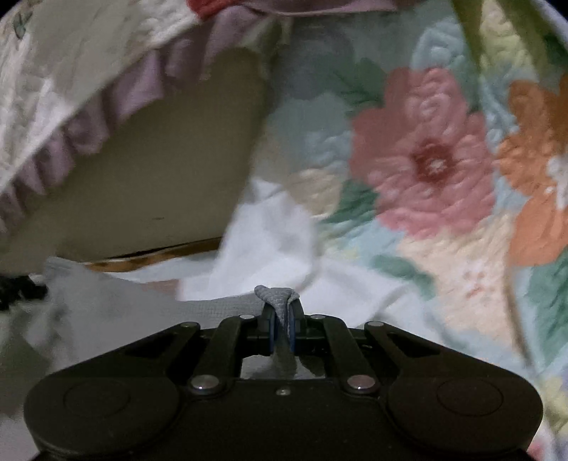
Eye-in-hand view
[INFO] the floral quilt at pixel [425, 160] z distance from camera: 19 centimetres
[INFO] larger camera distance the spot at [241, 121] or the spot at [317, 336]: The spot at [241, 121]
[INFO] distance the spot at [273, 279] to the spot at [241, 121]: 13 centimetres
[INFO] the spot at [169, 240] distance from viewpoint: 27 centimetres
[INFO] direct distance the floral quilt at pixel [425, 160]–the spot at [145, 84]: 23 centimetres
[INFO] the spot at [359, 192] range from camera: 21 centimetres
